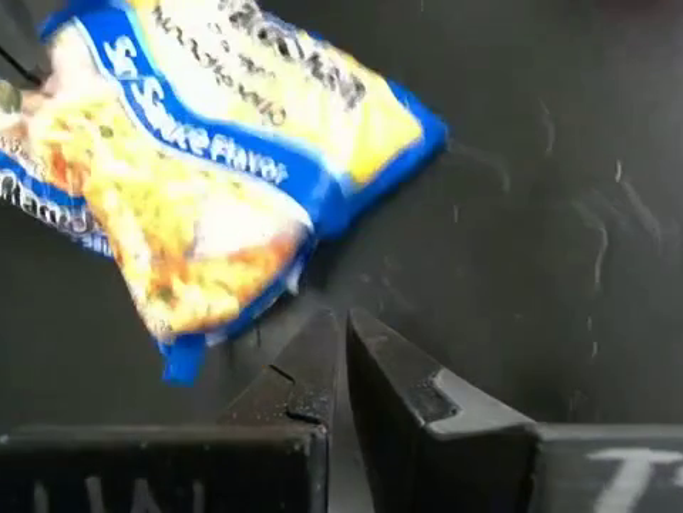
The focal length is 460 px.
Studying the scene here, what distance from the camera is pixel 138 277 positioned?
0.137 meters

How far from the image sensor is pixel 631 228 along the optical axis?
0.517 feet

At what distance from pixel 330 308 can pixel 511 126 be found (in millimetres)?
92

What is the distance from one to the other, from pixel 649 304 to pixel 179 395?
0.518 ft

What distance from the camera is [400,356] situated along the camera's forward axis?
8.0 centimetres

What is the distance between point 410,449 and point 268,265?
89mm

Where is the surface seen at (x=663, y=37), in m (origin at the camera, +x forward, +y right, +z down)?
(0.171, 0.114, -0.077)

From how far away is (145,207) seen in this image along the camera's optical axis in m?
0.141

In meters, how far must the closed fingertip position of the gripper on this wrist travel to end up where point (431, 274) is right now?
0.060

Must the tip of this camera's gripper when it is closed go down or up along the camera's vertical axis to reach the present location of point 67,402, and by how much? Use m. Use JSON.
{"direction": "down", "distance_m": 0.037}

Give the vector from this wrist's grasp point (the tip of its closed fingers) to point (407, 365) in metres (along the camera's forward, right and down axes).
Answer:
(-0.033, 0.009, 0.000)

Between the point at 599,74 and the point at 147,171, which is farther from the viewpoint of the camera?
the point at 599,74

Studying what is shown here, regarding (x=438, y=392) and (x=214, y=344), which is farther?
(x=214, y=344)

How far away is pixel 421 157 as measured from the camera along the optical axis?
165mm

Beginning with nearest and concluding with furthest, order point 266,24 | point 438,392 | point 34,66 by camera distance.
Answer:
point 438,392
point 34,66
point 266,24

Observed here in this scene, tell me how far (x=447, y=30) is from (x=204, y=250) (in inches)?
4.98

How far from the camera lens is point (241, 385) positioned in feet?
0.526

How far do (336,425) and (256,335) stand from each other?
41mm

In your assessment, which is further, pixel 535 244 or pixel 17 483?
pixel 535 244

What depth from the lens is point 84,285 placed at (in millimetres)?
176

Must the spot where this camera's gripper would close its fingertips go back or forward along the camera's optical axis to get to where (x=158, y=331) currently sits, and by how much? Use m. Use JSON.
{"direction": "forward", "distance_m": 0.026}

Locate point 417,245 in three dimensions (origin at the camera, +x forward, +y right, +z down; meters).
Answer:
(0.164, 0.026, -0.004)

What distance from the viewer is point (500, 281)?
0.520ft

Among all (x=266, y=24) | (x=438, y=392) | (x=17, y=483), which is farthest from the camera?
(x=266, y=24)

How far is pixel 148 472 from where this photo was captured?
0.033 m

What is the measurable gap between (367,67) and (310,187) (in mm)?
66

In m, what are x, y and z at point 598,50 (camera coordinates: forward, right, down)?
(0.173, 0.092, -0.074)
